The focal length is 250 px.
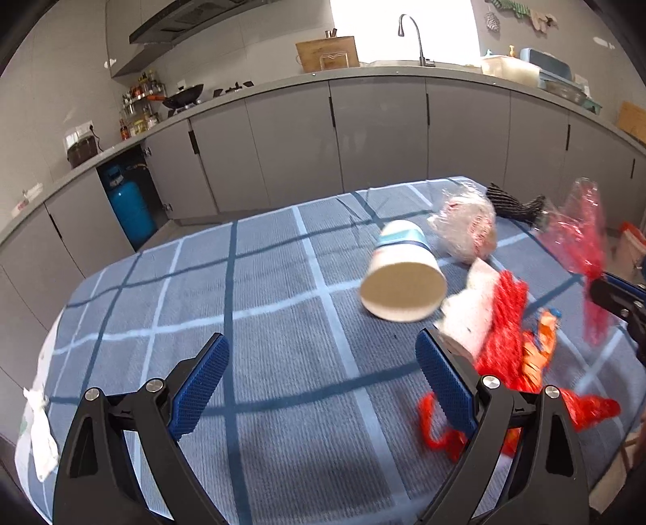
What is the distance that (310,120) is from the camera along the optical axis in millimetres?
1016

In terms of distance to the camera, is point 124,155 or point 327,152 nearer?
point 327,152

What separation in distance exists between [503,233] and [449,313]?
0.660 ft

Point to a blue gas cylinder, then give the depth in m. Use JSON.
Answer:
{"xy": [131, 205], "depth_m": 1.277}

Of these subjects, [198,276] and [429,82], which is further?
[429,82]

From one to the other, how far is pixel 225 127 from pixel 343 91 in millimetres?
633

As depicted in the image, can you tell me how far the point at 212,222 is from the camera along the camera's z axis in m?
1.545

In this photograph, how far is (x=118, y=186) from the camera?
3.968 ft

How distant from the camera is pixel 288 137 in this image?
1.088m

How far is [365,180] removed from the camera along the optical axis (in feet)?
3.802

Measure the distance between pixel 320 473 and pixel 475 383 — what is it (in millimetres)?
123

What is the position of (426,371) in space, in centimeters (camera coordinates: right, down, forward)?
(4.7, 4.7, 9.6)

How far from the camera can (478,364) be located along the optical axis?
14.4cm

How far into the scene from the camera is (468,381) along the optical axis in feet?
0.218

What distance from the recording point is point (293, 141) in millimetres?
1099

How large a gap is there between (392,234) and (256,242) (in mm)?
196

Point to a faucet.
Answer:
(422, 58)

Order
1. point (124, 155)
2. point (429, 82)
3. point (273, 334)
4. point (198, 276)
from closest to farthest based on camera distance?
point (273, 334), point (198, 276), point (429, 82), point (124, 155)

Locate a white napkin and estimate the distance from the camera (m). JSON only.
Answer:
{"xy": [470, 319], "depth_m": 0.173}

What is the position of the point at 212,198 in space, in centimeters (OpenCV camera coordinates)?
(-67.0, -41.7, 141.2)

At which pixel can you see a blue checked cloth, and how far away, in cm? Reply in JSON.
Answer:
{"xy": [263, 306], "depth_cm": 24.9}
